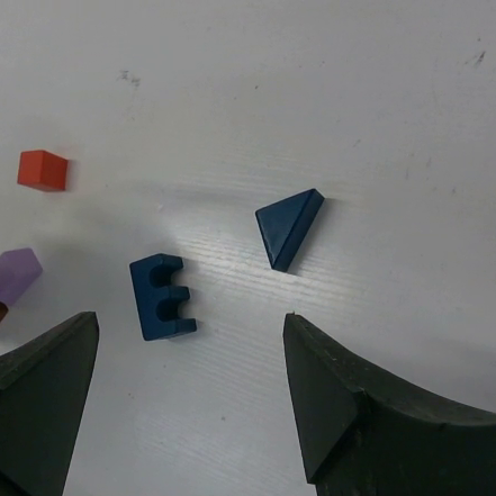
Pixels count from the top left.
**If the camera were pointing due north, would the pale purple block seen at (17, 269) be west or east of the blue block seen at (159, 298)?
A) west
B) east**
A) west

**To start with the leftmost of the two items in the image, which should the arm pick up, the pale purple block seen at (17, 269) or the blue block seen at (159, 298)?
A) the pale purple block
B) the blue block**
A) the pale purple block

